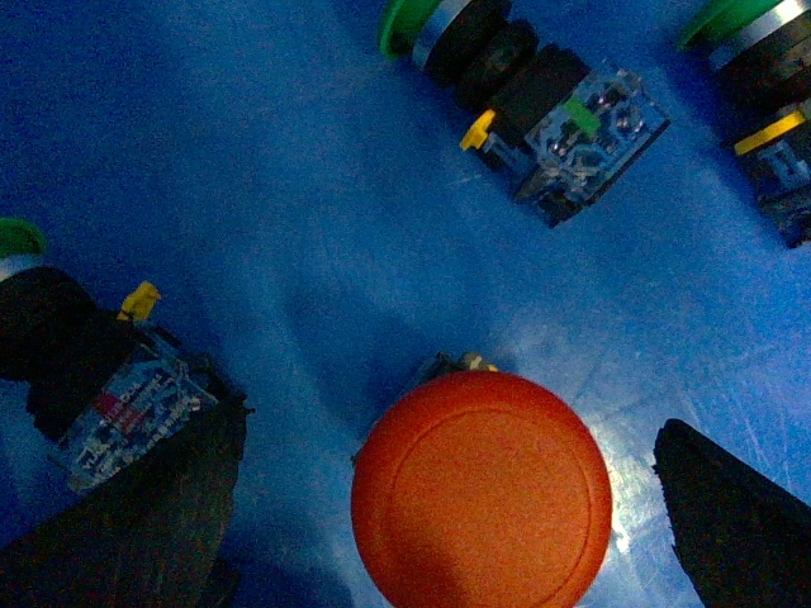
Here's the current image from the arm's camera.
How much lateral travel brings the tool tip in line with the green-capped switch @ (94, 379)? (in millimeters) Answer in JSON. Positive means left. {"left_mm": 81}
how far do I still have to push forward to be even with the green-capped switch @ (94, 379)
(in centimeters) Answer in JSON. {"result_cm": 1.5}
